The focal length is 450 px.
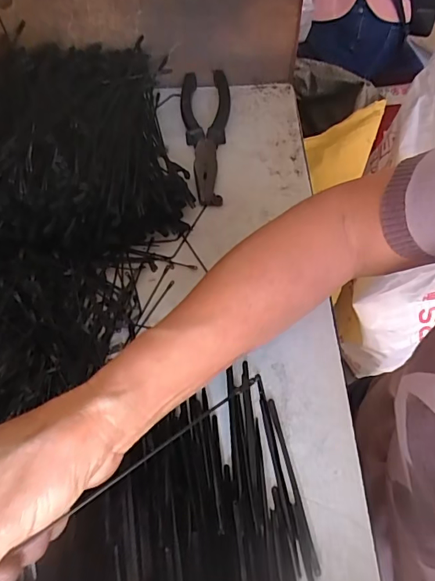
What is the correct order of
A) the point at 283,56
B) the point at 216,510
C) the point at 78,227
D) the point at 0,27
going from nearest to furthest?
the point at 216,510
the point at 78,227
the point at 0,27
the point at 283,56

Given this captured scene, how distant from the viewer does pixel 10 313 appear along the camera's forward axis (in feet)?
1.109

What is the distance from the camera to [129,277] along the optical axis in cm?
36.6

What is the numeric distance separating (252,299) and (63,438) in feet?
0.405

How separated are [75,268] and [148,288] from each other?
6.0 cm

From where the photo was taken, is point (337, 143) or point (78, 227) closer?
point (78, 227)

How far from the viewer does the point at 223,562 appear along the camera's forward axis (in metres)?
0.262

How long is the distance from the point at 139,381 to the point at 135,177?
0.223 meters

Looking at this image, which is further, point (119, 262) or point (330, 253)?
point (119, 262)

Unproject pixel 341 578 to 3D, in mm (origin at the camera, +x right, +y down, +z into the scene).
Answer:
(69, 159, 262)

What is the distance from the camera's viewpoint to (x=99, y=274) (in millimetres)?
369

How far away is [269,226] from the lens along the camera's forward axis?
0.293 meters

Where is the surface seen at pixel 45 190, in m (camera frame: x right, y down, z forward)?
(-0.140, -0.082, 0.358)

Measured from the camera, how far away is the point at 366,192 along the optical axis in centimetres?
29.1

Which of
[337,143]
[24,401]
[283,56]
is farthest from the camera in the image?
[337,143]

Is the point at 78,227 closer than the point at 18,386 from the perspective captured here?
No

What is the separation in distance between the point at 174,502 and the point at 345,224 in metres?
0.200

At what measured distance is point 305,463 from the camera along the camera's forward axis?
0.295 m

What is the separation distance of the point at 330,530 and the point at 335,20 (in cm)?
81.1

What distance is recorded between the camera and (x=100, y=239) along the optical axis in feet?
1.199

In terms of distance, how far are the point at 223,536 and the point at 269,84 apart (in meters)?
0.447

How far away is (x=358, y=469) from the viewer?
0.955ft

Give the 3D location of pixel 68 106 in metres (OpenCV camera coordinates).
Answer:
(-0.132, -0.163, 0.384)
